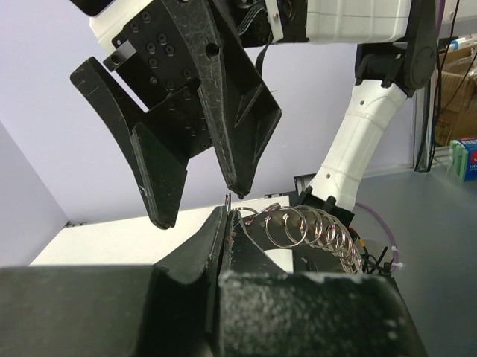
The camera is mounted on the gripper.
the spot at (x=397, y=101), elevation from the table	260 mm
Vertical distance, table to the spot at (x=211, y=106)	392 mm
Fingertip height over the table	347 mm
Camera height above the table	434 mm
